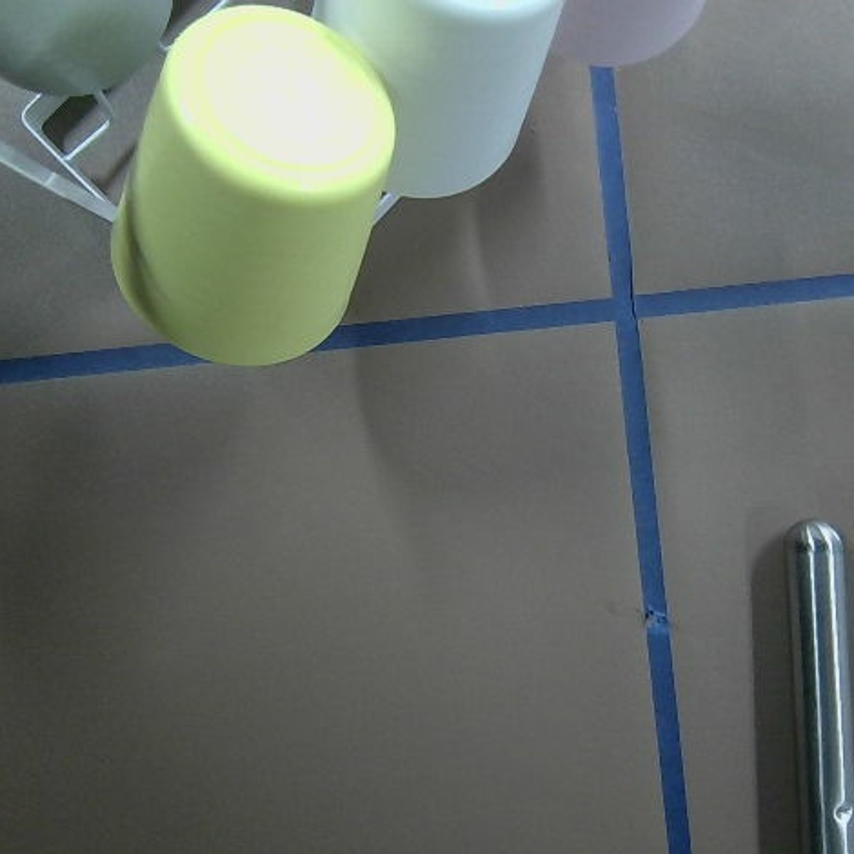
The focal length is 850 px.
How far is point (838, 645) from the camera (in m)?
0.346
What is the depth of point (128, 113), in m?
0.347
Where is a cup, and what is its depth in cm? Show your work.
Position in the image: (266, 146)
Opposite edges: (139, 152), (371, 221)
Size in pixels = √((371 − 139)² + (221 − 152)²) = 242 px
True size ≈ 6.0 cm
Depth = focal length × true size / size in pixels = 850 × 6.0 / 242 = 21.1 cm
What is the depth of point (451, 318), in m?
0.356
